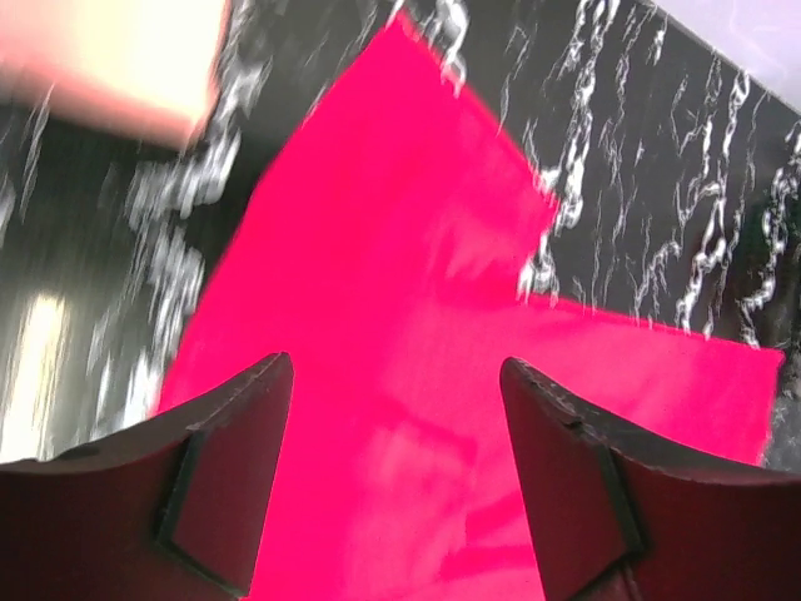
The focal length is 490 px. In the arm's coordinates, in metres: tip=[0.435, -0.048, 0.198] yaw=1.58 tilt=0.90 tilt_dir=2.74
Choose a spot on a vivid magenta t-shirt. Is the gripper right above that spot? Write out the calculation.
Vivid magenta t-shirt: pixel (401, 251)
Going straight down, the gripper lands at: (268, 317)
Offset right in the image ≈ 0.092 m
Offset up in the image ≈ 0.045 m
Image right, in the arm's axes = (cos(yaw), sin(yaw)) = (cos(1.58), sin(1.58)) = (-0.009, 1.000)
Image up, in the arm's axes = (-sin(yaw), cos(yaw)) = (-1.000, -0.009)
Move = offset right × image right + offset up × image up = 0.092 × (-0.009, 1.000) + 0.045 × (-1.000, -0.009) = (-0.046, 0.092) m
New position = tip + move = (0.435, -0.048) + (-0.046, 0.092) = (0.389, 0.044) m
Length of the move = √((-0.046)² + 0.092²) = 0.103 m
Lined up (within 0.02 m)? 0.103 ≥ 0.02, so no
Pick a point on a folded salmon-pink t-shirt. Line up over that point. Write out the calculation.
Folded salmon-pink t-shirt: pixel (113, 56)
Going straight down, the gripper lands at: (268, 317)
Offset right in the image ≈ -0.082 m
Offset up in the image ≈ 0.132 m
Image right, in the arm's axes = (cos(yaw), sin(yaw)) = (cos(1.58), sin(1.58)) = (-0.009, 1.000)
Image up, in the arm's axes = (-sin(yaw), cos(yaw)) = (-1.000, -0.009)
Move = offset right × image right + offset up × image up = -0.082 × (-0.009, 1.000) + 0.132 × (-1.000, -0.009) = (-0.131, -0.083) m
New position = tip + move = (0.435, -0.048) + (-0.131, -0.083) = (0.304, -0.131) m
Length of the move = √((-0.131)² + (-0.083)²) = 0.155 m
Lined up before the move (within 0.02 m)? 0.155 ≥ 0.02, so no
